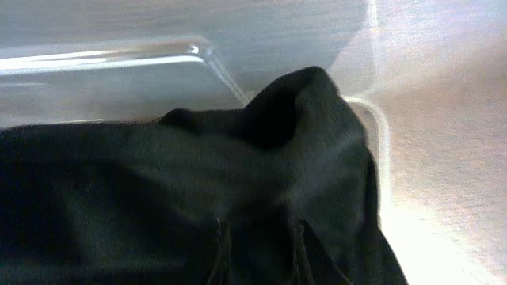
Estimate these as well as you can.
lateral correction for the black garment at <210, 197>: left
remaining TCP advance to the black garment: 0.039m
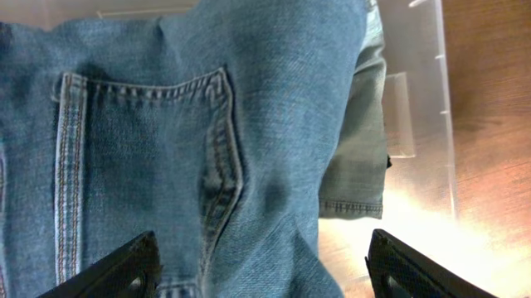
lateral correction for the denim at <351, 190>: right
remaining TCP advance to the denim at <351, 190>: 0.168m
